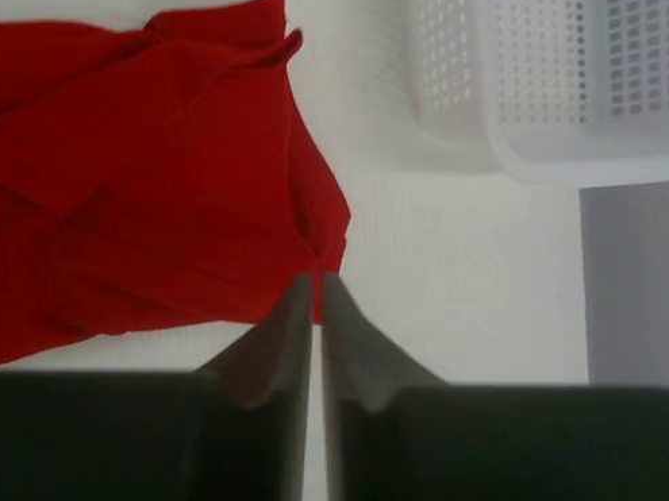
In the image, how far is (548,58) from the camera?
0.432 meters

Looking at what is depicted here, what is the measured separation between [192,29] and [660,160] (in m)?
0.300

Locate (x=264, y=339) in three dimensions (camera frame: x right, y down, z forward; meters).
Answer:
(-0.013, 0.016, 0.095)

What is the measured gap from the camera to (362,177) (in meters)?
0.359

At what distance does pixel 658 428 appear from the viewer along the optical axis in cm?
3.2

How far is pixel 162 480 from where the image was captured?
3.0 centimetres

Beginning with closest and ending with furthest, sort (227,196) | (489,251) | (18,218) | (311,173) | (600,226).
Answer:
(18,218) < (227,196) < (311,173) < (489,251) < (600,226)

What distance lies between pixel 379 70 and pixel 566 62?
0.189 m

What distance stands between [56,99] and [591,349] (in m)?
0.486

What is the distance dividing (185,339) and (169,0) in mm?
197

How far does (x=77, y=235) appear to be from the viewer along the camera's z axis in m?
0.264

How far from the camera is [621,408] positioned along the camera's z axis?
0.108 ft

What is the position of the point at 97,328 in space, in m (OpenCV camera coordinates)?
(-0.120, 0.040, 0.265)

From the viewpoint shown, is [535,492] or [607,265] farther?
[607,265]

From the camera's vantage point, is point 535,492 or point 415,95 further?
point 415,95

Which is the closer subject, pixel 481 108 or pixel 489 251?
pixel 481 108

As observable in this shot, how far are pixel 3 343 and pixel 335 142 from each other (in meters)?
0.222

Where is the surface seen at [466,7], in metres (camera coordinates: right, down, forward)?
(0.073, -0.134, 0.286)

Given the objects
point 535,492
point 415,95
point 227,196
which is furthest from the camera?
point 415,95

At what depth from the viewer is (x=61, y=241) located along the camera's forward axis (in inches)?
10.27

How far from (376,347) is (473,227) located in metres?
0.334

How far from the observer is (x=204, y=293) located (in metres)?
0.280

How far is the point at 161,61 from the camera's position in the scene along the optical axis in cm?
25.5
